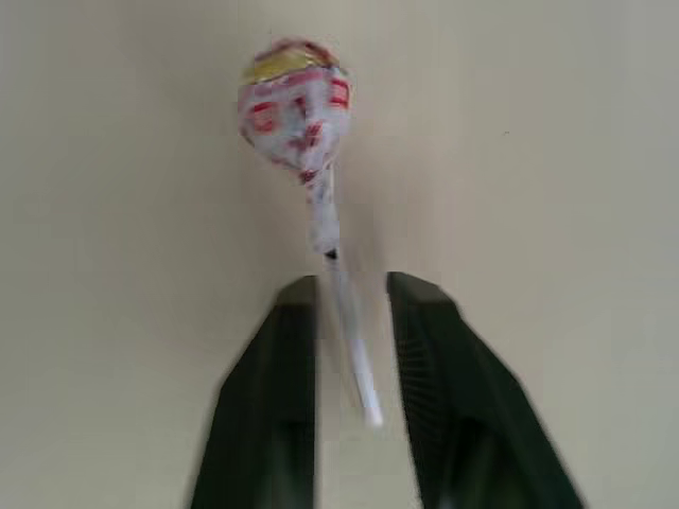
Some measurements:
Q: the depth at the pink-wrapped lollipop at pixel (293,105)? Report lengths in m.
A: The camera is 0.084 meters from the pink-wrapped lollipop at pixel (293,105).
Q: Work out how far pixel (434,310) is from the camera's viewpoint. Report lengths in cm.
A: Somewhere near 7.5 centimeters.
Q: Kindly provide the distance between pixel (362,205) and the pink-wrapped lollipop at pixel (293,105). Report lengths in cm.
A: Roughly 3.2 centimeters in a straight line.
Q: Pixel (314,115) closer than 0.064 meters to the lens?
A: no
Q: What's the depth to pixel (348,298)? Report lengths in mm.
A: 89 millimeters or so.
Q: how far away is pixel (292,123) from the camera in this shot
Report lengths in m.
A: About 0.085 meters from the camera.
